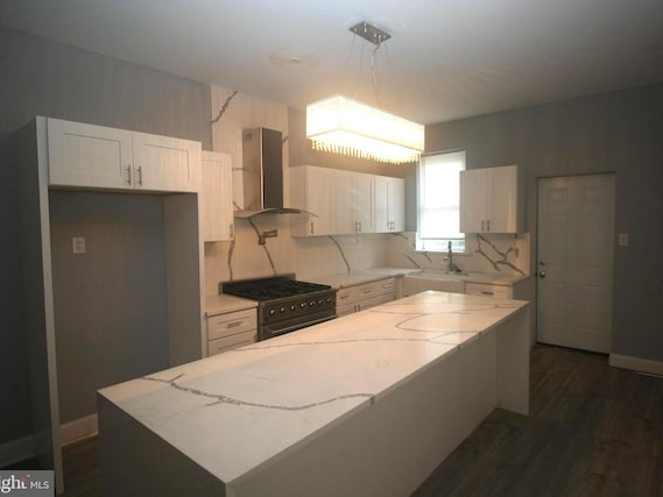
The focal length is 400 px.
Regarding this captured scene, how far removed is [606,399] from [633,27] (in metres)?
2.83

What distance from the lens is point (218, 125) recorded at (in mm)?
3728

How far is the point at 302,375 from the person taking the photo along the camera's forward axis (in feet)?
5.52

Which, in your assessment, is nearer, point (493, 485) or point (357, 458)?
point (357, 458)

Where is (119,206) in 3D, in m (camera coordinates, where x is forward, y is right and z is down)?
(3.13, -1.60, -0.32)

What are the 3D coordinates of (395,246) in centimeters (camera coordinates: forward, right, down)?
(582, 93, -3)

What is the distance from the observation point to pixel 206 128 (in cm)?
364

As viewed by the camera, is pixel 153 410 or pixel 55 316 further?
pixel 55 316

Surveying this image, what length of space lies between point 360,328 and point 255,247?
80.3 inches

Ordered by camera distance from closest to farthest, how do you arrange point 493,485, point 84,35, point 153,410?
point 153,410, point 493,485, point 84,35

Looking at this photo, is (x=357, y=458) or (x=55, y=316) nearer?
(x=357, y=458)

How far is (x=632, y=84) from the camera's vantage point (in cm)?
373

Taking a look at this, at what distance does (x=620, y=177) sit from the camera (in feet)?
13.0

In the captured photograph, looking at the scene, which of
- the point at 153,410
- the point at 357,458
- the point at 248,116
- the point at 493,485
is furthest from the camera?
the point at 248,116

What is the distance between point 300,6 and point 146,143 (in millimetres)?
1324

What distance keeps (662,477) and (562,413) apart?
0.80 m

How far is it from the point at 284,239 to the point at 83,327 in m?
2.02

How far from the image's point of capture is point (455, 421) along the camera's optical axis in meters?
2.59

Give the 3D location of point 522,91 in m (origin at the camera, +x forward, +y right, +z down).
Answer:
(3.93, 1.89, -1.55)

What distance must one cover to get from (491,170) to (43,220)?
416 cm

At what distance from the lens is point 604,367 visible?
4.01 m

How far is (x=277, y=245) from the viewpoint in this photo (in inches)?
170

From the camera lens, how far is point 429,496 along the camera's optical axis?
7.28ft
